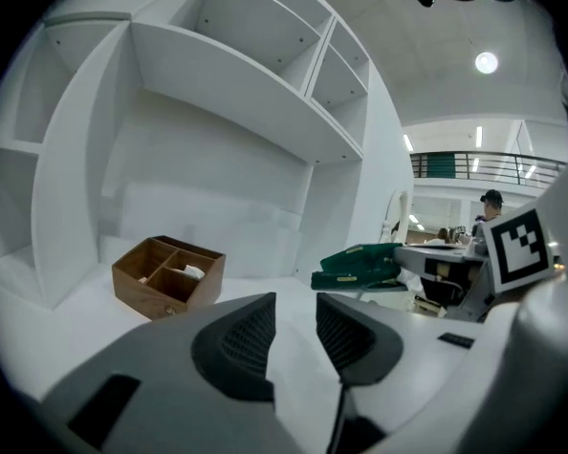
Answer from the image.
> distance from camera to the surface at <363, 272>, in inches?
7.2 inches
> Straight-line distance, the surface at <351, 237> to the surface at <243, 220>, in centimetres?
37.1 centimetres
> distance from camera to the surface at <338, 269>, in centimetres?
23.4 centimetres
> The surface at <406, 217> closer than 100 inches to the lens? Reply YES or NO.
YES
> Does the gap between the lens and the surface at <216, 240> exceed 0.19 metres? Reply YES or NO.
YES
